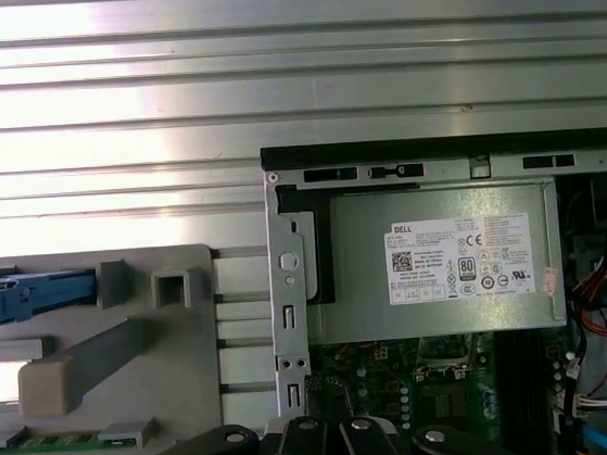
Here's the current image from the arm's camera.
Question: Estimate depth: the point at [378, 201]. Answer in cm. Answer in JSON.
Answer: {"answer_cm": 22}

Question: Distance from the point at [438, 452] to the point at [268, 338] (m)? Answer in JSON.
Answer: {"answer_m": 0.29}

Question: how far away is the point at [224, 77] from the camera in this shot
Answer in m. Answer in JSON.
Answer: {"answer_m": 0.38}

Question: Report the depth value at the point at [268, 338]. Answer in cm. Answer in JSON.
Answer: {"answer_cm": 38}

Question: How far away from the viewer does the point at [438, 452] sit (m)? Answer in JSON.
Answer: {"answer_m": 0.10}

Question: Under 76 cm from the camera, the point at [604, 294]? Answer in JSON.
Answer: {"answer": true}

